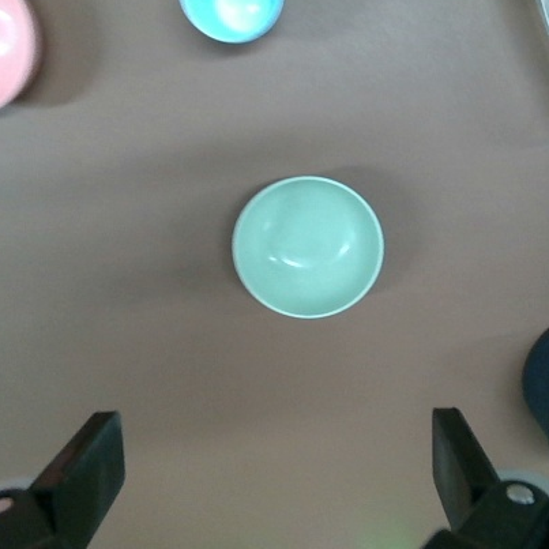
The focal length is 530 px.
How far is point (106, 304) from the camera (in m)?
0.546
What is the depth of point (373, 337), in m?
0.558
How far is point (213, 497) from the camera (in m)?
0.612
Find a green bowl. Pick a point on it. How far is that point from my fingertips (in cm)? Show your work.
Where the fingertips would meet: at (279, 416), depth ~ 16.4 cm
Green bowl: at (308, 236), depth ~ 52.6 cm
Ahead = object depth - fingertip depth = 52.6 - 16.4 = 36.2 cm
Right of the fingertips ~ 0.5 cm
Down from the fingertips ~ -4.8 cm
Straight-line distance = sqrt(ahead**2 + right**2 + down**2) = sqrt(36.2**2 + 0.5**2 + (-4.8)**2) = 36.5 cm
